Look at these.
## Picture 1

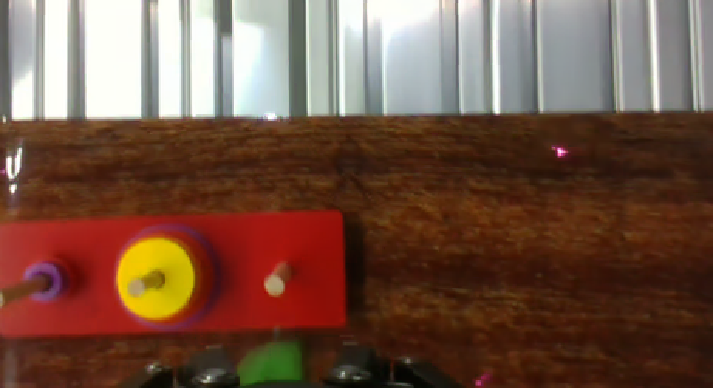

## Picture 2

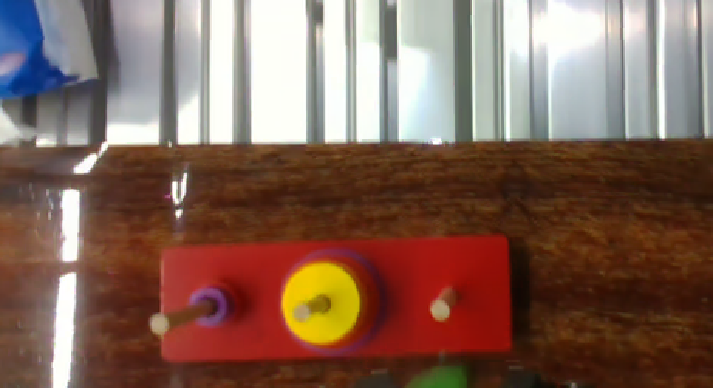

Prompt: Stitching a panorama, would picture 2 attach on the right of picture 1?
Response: No.

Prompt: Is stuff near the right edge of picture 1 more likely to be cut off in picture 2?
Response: Yes.

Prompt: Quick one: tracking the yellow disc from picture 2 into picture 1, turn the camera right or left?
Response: Left.

